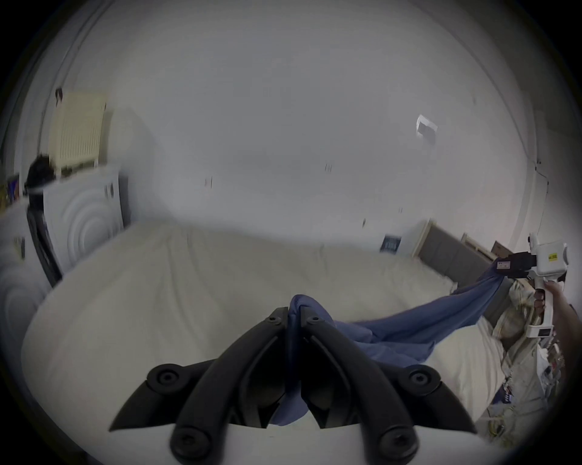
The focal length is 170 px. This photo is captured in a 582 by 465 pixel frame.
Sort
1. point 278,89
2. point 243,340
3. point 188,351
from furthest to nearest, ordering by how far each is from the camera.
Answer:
point 278,89 > point 188,351 > point 243,340

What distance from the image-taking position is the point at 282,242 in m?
0.925

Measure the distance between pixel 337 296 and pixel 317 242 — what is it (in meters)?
0.484

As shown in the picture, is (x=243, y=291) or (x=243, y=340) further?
(x=243, y=291)

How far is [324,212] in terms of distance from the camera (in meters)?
1.015

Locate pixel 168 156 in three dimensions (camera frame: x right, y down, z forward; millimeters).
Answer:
(-706, -441, 769)

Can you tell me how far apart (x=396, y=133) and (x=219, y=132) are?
3.441ft

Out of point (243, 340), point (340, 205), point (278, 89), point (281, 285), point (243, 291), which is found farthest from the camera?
point (340, 205)

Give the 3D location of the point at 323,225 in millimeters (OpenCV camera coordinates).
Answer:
(199, -49, 1047)

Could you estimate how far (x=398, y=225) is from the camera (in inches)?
43.93

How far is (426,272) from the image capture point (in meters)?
0.888

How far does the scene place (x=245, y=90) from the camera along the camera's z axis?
26.89 inches

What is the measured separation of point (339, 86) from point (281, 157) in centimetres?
55.0

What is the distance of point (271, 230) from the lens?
102.5 centimetres

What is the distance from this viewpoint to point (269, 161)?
0.862 meters

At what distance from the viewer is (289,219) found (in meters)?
1.009

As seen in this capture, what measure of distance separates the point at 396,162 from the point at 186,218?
1.365 metres

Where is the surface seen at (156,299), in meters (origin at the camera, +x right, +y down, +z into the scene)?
(-0.405, 0.201, 0.390)

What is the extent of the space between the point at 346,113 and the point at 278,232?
0.812 m

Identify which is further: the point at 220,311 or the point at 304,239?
the point at 304,239

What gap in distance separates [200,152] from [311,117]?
0.624 meters

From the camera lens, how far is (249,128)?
2.553 feet

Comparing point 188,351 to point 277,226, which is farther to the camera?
point 277,226
